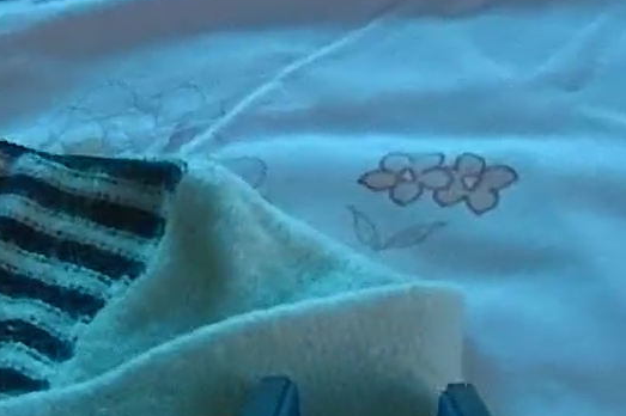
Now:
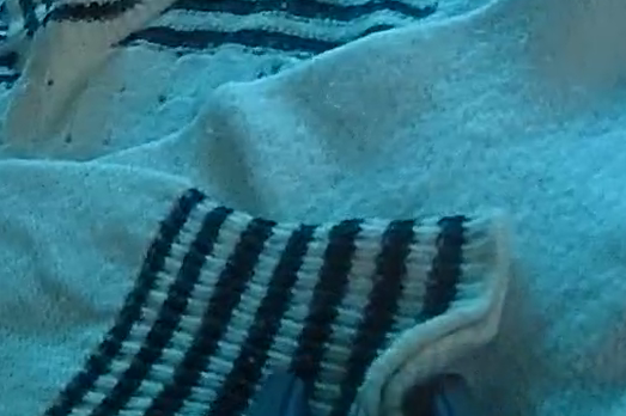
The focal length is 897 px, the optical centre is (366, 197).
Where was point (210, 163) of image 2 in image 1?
out of view
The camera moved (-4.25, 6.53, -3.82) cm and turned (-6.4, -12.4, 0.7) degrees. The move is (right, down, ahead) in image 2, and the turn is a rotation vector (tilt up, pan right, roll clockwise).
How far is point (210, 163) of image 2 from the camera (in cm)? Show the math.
In image 1: out of view, so can't triangulate
Estimated depth ≈ 22.1 cm
